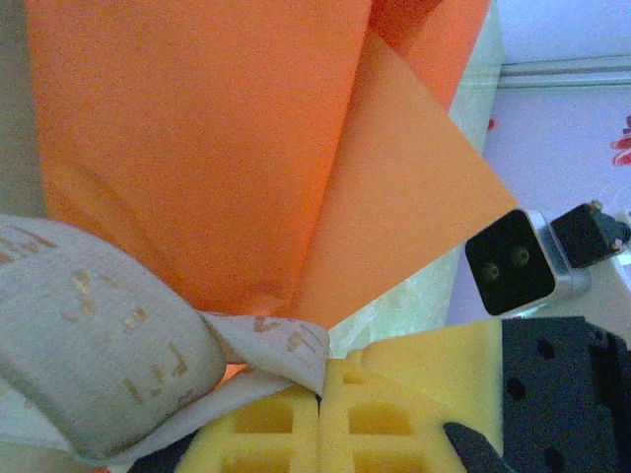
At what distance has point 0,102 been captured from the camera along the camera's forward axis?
0.284 ft

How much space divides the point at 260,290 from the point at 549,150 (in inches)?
23.69

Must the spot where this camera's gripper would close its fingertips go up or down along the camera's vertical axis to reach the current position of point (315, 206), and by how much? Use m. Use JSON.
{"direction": "up", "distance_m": 0.037}

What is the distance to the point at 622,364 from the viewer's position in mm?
120

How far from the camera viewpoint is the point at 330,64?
8.7cm

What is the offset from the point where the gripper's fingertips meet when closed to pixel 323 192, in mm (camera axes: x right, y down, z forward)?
(1, -41, 4)

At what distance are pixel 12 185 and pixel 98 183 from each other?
0.110ft

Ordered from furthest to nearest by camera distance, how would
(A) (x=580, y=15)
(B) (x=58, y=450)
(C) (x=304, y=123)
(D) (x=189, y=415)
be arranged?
(A) (x=580, y=15) > (B) (x=58, y=450) > (C) (x=304, y=123) > (D) (x=189, y=415)

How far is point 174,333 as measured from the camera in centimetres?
6.3

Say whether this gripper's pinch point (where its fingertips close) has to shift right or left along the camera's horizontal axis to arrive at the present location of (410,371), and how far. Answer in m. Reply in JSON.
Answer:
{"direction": "right", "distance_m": 0.025}

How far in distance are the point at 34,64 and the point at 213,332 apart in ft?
0.20

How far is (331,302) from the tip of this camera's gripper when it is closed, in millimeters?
14

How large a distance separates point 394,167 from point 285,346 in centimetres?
5.2

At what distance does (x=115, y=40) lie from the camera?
0.07 m

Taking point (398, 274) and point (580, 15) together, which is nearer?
point (398, 274)

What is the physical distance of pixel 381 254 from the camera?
0.10m

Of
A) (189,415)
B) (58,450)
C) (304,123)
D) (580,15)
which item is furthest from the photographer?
(580,15)

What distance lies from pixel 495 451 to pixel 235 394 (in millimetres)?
45

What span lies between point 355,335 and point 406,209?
7.77 inches

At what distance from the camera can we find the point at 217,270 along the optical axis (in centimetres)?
8.6

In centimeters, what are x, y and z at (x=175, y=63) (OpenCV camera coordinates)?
(-2.7, -3.3, 7.4)

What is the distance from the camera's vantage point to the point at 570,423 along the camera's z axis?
0.10m

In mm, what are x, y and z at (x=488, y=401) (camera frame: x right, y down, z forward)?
(43, 41, 96)

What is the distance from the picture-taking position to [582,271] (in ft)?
0.51

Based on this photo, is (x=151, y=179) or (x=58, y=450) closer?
(x=151, y=179)

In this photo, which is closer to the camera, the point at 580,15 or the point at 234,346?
the point at 234,346

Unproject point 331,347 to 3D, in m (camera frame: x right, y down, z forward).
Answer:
(0.010, 0.071, 0.248)
